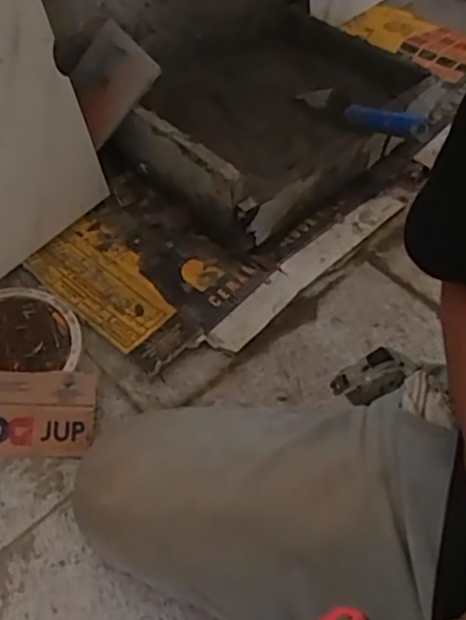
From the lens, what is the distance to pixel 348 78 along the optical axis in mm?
1045

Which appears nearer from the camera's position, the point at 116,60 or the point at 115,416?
the point at 115,416

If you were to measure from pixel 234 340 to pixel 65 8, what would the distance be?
0.578 m

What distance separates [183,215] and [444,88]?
561mm

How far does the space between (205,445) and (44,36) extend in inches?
21.44

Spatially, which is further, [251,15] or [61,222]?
[251,15]

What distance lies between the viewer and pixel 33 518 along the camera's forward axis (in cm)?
71.8

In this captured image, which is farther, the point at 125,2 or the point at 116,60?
the point at 125,2

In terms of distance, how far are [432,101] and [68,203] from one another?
0.654m

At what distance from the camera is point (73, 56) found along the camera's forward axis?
1028 millimetres

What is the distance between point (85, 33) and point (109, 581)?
2.672 ft

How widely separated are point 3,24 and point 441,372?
621mm

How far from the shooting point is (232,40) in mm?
1220

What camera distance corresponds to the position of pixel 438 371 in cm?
51.2

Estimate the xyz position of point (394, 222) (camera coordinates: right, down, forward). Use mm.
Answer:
(245, -137, 985)

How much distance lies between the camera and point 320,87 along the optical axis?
3.438 feet

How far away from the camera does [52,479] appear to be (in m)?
0.744

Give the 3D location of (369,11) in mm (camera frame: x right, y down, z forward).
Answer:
(292, -639, 1324)

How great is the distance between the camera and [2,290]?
0.876 metres

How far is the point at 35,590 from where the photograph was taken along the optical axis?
674 millimetres

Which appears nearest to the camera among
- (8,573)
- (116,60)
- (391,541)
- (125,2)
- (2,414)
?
(391,541)

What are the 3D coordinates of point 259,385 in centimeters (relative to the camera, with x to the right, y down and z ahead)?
(3.2, 9.4, 82.2)

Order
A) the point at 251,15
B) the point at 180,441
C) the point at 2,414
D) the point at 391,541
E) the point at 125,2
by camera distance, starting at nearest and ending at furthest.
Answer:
1. the point at 391,541
2. the point at 180,441
3. the point at 2,414
4. the point at 125,2
5. the point at 251,15
